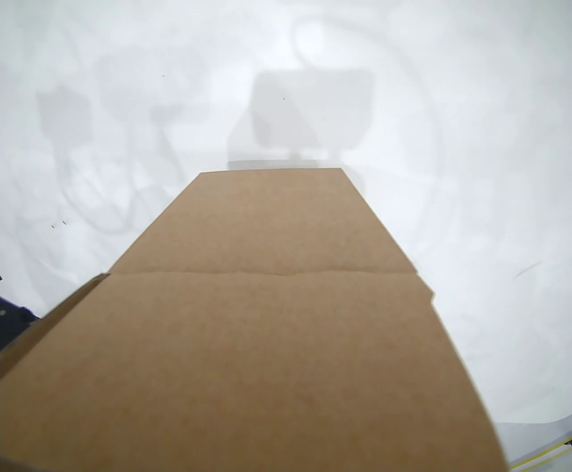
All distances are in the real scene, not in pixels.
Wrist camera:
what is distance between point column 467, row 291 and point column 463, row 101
Around 15.3 cm
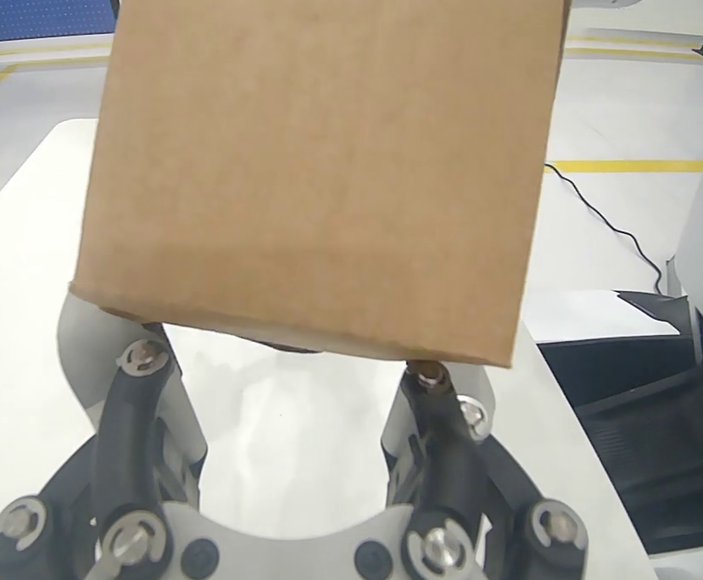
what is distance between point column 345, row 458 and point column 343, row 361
Around 8.2 cm
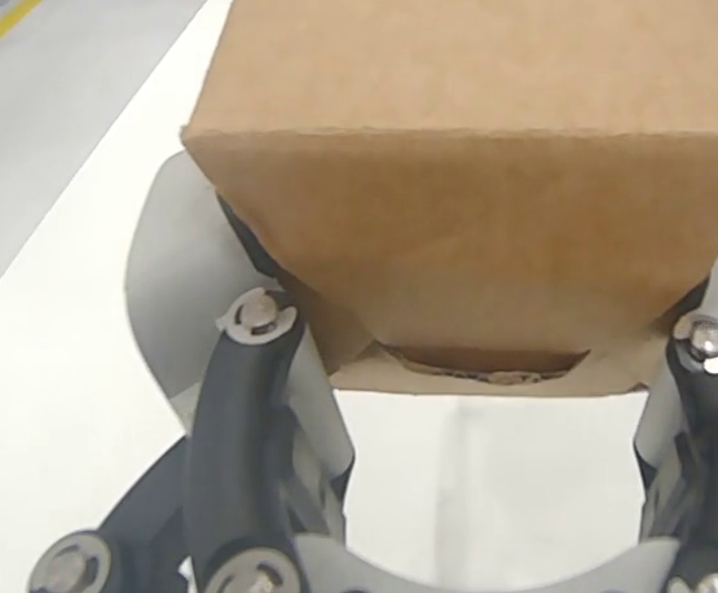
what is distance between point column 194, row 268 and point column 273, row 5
Around 4.2 cm
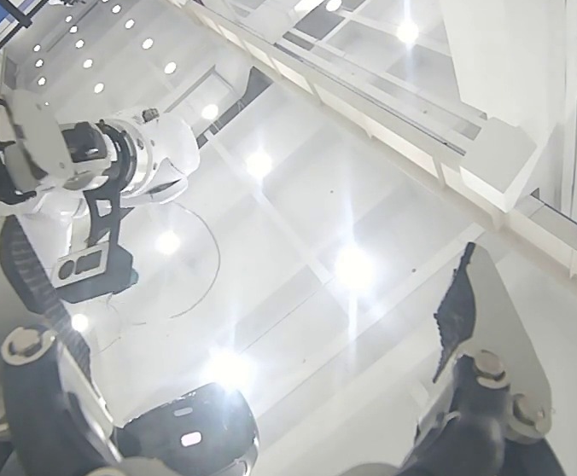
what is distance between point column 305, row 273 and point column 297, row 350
Around 107.5 cm
